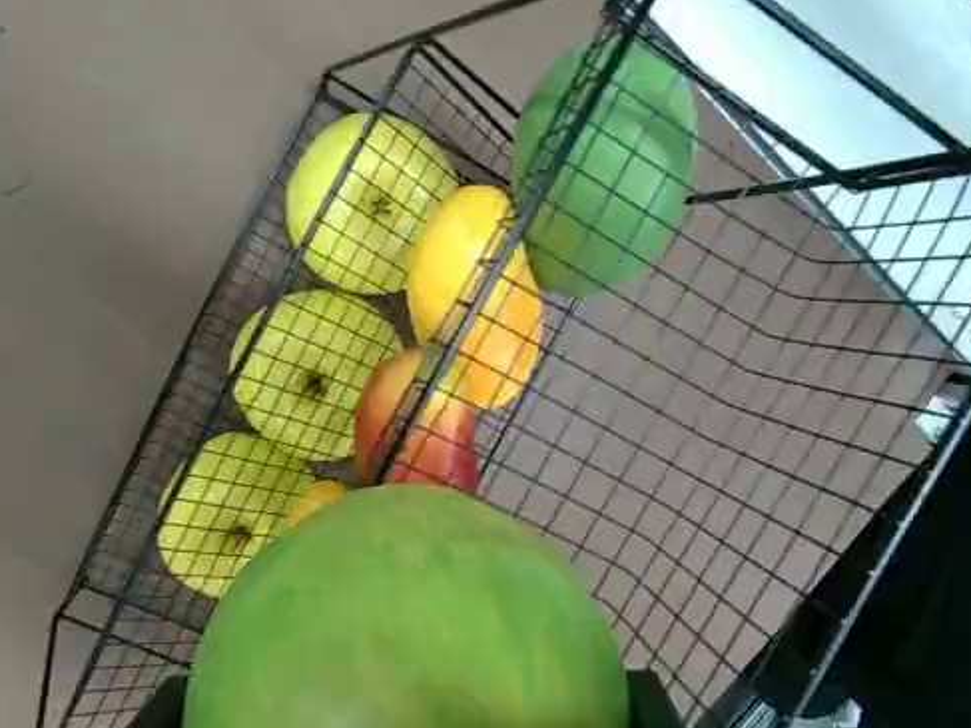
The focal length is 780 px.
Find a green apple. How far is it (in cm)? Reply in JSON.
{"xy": [399, 178], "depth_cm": 45.8}
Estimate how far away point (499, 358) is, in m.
0.378
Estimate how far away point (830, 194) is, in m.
0.603
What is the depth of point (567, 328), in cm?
59.5
